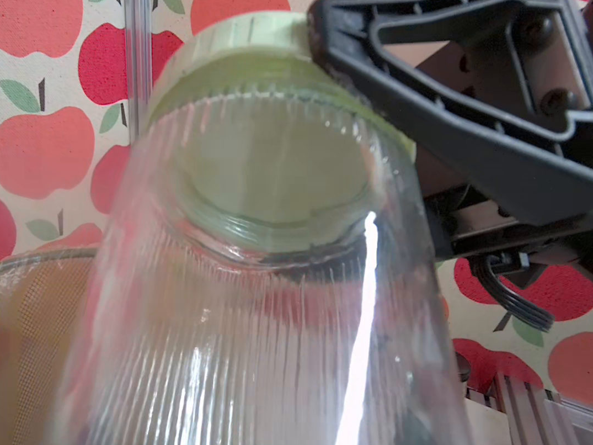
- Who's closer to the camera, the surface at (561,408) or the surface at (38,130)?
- the surface at (38,130)
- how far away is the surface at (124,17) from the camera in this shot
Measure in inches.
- approximately 25.1 inches
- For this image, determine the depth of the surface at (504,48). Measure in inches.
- approximately 4.0 inches
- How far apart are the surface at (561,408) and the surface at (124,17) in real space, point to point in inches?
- approximately 37.7 inches
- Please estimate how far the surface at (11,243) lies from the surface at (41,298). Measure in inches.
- approximately 11.7 inches
